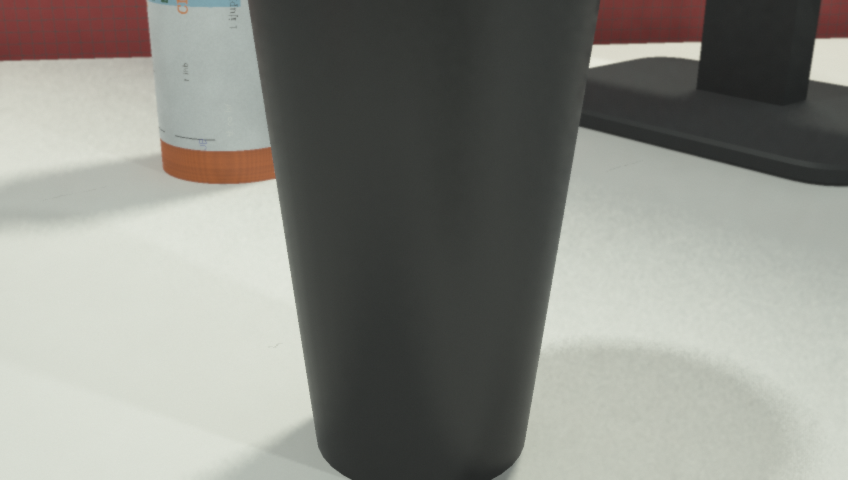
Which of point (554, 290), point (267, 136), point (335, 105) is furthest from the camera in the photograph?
point (267, 136)

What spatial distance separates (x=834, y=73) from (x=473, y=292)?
550mm

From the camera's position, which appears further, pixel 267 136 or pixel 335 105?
pixel 267 136

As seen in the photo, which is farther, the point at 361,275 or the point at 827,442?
the point at 827,442

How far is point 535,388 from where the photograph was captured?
26.0cm

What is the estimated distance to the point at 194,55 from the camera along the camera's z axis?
40.3 centimetres

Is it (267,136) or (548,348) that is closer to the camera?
(548,348)

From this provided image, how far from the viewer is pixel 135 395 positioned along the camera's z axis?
25.5cm

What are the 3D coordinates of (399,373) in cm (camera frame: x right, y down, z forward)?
(-0.5, 2.8, 20.2)

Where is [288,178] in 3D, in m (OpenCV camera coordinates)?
(-0.028, -0.013, 0.197)

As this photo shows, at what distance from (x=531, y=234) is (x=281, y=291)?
0.461 feet

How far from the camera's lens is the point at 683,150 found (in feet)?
1.546

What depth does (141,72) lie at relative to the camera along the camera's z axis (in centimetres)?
64.5

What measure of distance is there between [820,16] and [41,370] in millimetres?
754

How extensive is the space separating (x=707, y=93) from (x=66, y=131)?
352 millimetres

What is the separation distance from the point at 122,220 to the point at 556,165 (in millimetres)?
235

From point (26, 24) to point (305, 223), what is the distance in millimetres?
603

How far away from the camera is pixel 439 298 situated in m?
0.193

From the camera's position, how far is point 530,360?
216mm

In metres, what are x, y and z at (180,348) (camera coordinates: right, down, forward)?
(-0.070, 0.031, 0.280)

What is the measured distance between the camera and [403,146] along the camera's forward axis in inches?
7.03

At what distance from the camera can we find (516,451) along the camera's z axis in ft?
0.744

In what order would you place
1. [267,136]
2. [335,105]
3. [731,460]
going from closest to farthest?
1. [335,105]
2. [731,460]
3. [267,136]
